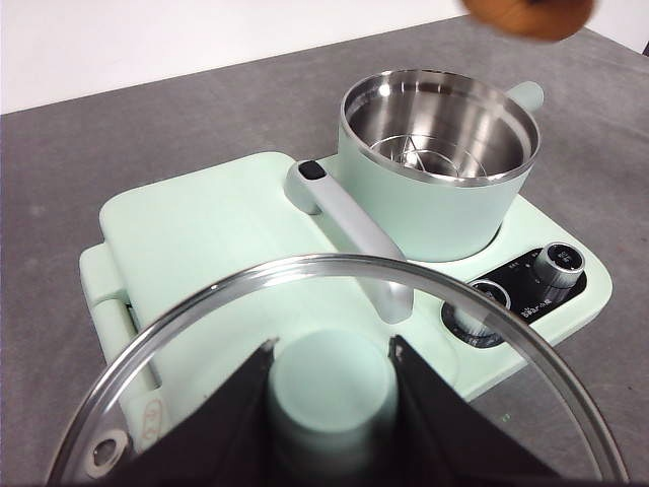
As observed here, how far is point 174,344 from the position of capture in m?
0.27

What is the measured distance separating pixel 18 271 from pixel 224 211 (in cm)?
20.8

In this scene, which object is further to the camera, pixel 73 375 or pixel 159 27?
pixel 159 27

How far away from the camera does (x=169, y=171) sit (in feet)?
1.68

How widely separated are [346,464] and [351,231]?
0.21 m

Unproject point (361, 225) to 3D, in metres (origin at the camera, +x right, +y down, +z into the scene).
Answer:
(0.019, -0.012, 0.299)

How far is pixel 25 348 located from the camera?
0.36 meters

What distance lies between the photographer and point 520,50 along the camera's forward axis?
0.79 metres

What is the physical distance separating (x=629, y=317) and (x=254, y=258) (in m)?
0.34

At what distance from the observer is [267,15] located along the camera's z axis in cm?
66.7

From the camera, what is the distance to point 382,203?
0.35 metres

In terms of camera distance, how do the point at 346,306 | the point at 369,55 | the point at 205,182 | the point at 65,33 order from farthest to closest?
the point at 369,55, the point at 65,33, the point at 205,182, the point at 346,306

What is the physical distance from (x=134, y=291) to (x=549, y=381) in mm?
252

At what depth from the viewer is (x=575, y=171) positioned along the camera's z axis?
1.852 ft

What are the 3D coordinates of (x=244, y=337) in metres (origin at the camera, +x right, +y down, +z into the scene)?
(-0.053, 0.056, 0.278)

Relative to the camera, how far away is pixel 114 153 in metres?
0.53

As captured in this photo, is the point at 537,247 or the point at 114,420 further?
the point at 537,247

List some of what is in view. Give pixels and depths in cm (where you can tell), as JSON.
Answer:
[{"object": "potato", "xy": [533, 13]}, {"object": "steamer", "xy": [436, 152], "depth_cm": 43.5}]
